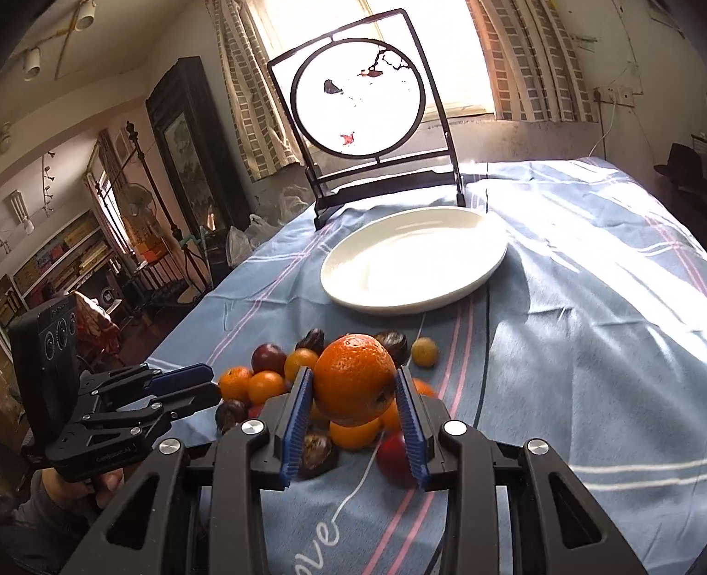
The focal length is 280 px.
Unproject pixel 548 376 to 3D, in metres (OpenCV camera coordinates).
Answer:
(0.159, 0.070, 0.182)

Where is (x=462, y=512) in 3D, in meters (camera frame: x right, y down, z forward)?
(0.024, 0.049, 0.044)

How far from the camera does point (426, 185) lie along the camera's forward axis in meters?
0.603

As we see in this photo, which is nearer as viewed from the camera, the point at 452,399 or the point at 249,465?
the point at 249,465

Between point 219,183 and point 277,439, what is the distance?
181.5cm

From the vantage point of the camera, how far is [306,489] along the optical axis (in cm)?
16.5

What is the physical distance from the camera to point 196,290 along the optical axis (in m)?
2.357

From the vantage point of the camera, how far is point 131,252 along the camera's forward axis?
275.7 centimetres

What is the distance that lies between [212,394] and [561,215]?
1.785ft

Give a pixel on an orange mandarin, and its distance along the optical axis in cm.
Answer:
[354,379], 11.3 cm

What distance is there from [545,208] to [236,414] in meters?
0.559

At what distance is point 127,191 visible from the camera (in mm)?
1781

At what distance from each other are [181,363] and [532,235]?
0.582 metres

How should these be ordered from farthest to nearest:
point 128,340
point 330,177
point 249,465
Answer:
point 128,340
point 330,177
point 249,465

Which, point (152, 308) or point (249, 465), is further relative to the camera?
point (152, 308)

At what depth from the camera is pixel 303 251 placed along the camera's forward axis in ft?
1.890

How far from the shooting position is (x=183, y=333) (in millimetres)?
455

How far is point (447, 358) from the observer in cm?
24.5
